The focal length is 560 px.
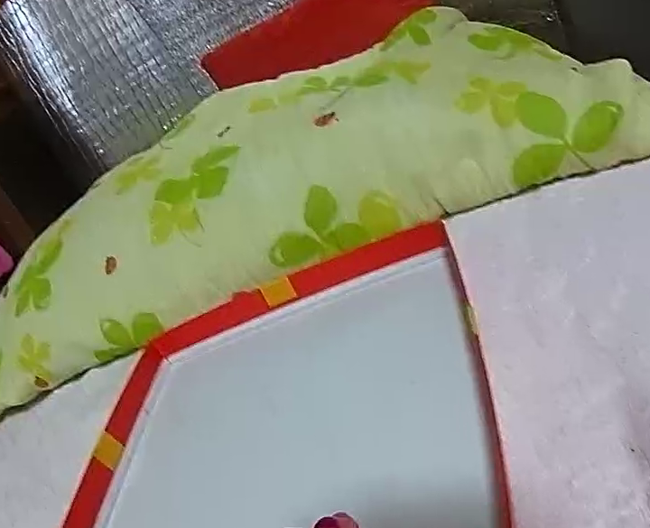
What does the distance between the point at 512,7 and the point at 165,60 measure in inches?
25.01

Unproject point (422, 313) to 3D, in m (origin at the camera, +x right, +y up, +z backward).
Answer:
(0.062, -0.031, -0.351)

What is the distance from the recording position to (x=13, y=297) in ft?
2.012

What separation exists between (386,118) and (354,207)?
8.2cm

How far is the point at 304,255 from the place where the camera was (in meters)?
0.478

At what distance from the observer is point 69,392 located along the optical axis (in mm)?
552

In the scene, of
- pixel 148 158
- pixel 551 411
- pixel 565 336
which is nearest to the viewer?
pixel 551 411

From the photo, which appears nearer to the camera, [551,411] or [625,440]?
[625,440]

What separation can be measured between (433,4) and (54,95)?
76.5cm

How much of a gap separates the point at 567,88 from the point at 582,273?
0.614 feet

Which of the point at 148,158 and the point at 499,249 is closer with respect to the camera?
the point at 499,249

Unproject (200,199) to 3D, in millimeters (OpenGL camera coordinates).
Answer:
(-116, 64, -521)

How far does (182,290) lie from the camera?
505mm

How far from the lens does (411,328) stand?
0.344 meters

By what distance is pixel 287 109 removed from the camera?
57.1 centimetres

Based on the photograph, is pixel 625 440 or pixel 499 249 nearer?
pixel 625 440

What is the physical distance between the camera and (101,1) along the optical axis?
94.4cm

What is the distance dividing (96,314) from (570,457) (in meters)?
0.463

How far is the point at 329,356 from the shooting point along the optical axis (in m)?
0.357

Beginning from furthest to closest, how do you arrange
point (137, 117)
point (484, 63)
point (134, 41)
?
point (137, 117) > point (134, 41) > point (484, 63)

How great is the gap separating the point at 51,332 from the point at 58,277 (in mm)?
62

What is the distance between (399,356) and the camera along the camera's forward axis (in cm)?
32.5

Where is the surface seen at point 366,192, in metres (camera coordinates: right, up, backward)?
(0.034, 0.060, -0.462)
